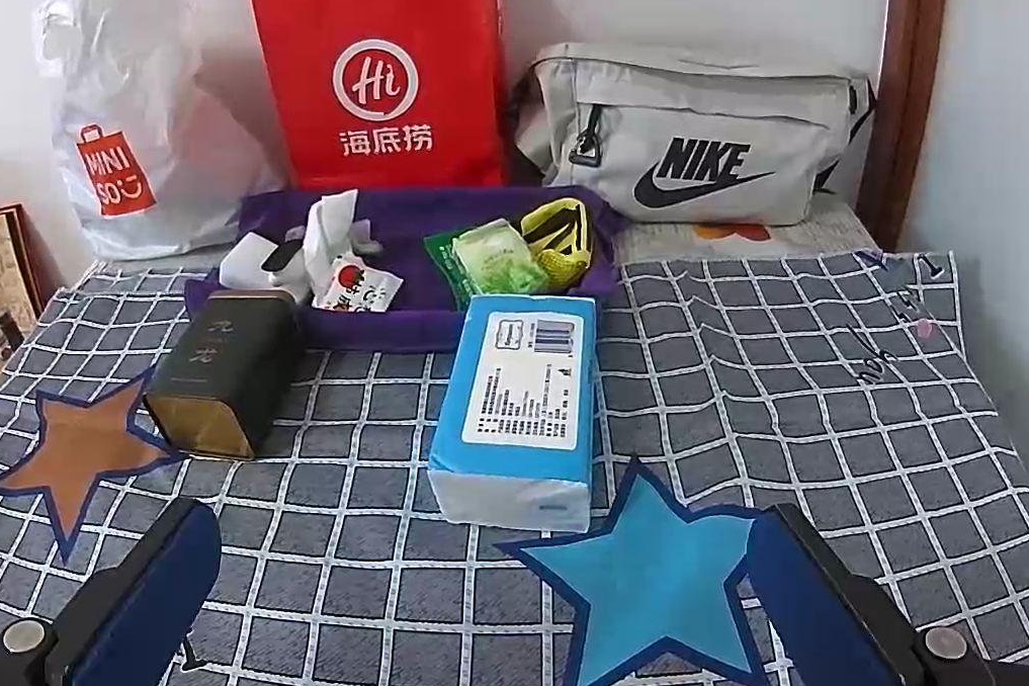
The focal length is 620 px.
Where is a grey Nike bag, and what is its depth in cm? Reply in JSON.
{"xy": [677, 138], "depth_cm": 56.2}
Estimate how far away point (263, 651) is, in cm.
30.1
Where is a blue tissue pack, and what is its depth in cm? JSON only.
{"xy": [509, 457], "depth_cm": 33.3}
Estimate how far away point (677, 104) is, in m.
0.554
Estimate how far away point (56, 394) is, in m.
0.468
